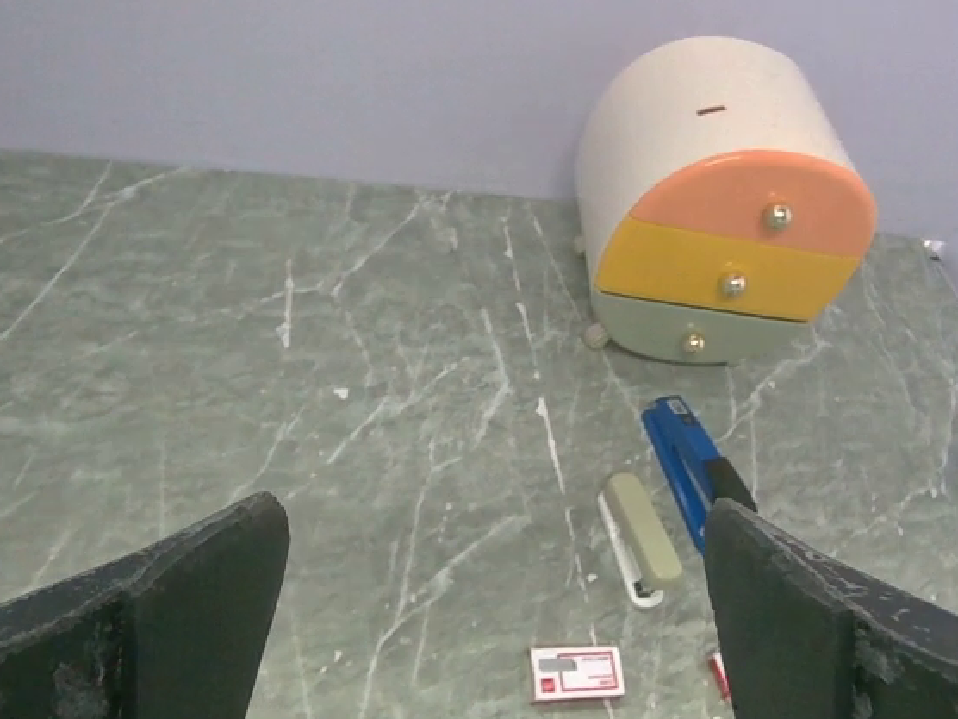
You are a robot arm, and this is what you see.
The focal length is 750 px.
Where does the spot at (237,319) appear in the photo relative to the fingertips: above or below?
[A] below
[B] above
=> B
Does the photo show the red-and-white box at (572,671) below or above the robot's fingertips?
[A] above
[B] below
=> B
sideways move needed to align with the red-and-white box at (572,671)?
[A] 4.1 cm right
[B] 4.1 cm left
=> A
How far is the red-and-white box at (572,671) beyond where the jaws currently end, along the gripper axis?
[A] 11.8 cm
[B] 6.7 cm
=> A
